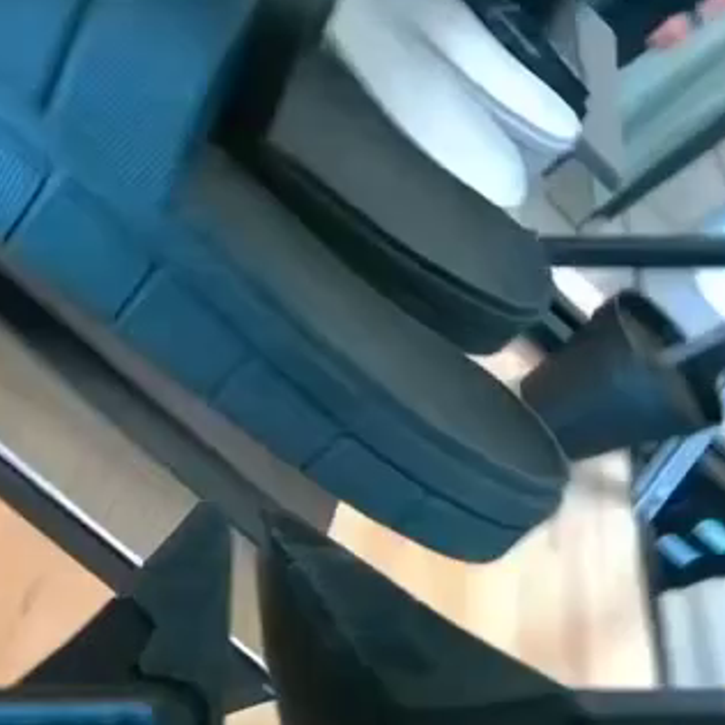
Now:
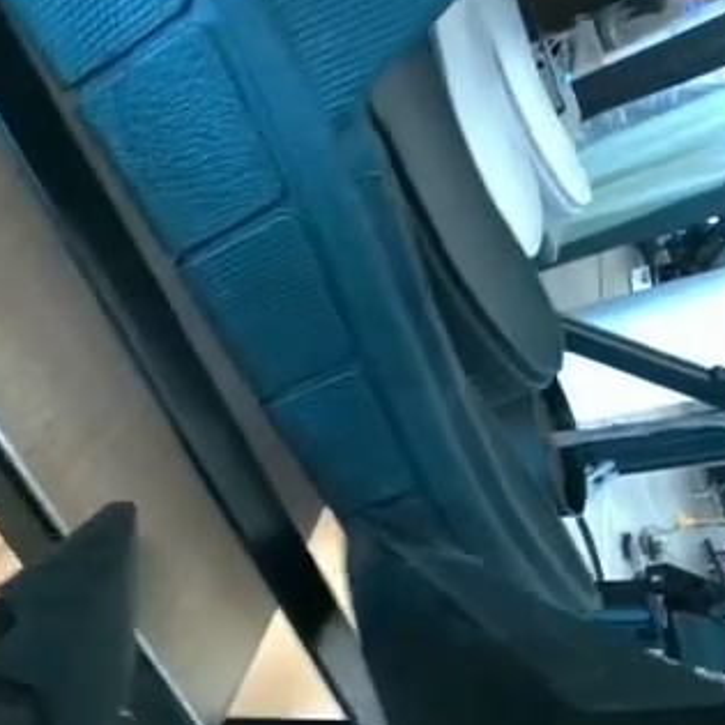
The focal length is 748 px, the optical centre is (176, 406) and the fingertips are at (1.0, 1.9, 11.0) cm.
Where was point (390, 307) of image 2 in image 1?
[256, 309]
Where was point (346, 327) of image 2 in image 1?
[234, 332]
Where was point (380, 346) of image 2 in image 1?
[263, 338]
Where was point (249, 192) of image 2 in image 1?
[128, 269]
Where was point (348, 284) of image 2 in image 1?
[221, 304]
